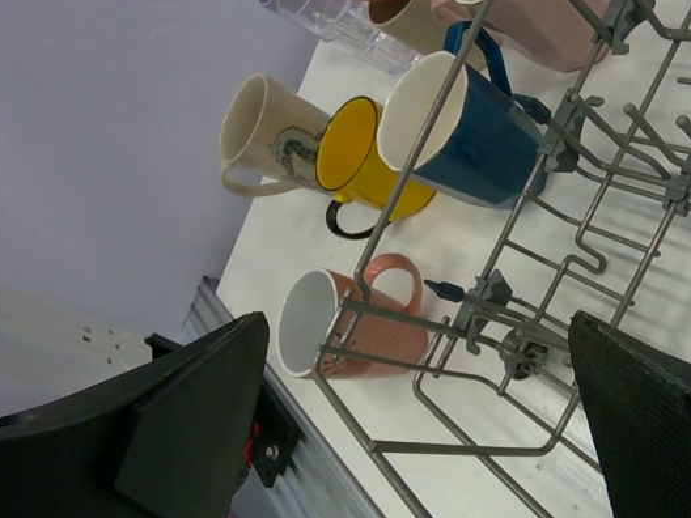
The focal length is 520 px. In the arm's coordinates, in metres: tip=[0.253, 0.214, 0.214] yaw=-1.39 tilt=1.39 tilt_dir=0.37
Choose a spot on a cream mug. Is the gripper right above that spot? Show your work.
Cream mug: pixel (271, 132)
Going straight down, the gripper lands at: (686, 388)
Gap right in the picture ≈ -0.266 m
Gap up in the picture ≈ 0.246 m
Picture right, in the arm's axes = (cos(yaw), sin(yaw)) = (cos(-1.39), sin(-1.39)) = (0.180, -0.984)
Picture up, in the arm's axes = (-sin(yaw), cos(yaw)) = (0.984, 0.180)
Move = gap right · picture right + gap up · picture up = -0.266 · (0.180, -0.984) + 0.246 · (0.984, 0.180) = (0.194, 0.306) m
Goal = tip + move = (0.253, 0.214) + (0.194, 0.306) = (0.447, 0.520) m
Length of the move = √(0.194² + 0.306²) = 0.362 m
Lined up (within 0.02 m)? 0.362 ≥ 0.02, so no
